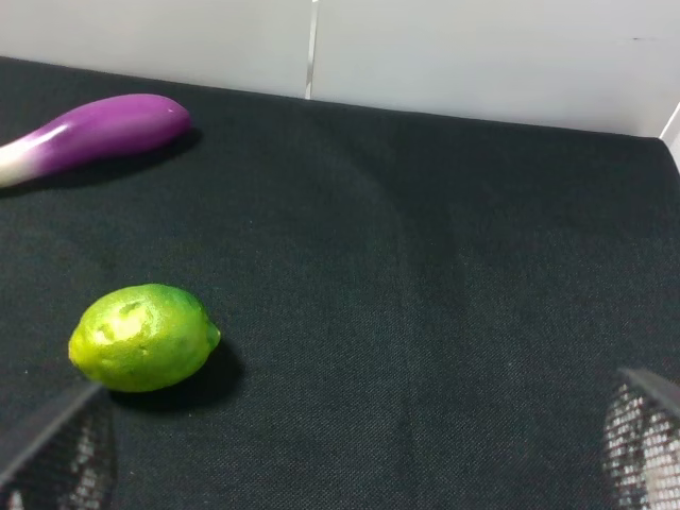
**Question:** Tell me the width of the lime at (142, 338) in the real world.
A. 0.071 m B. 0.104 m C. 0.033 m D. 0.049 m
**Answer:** A

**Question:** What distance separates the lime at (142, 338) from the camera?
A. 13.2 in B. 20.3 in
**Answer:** A

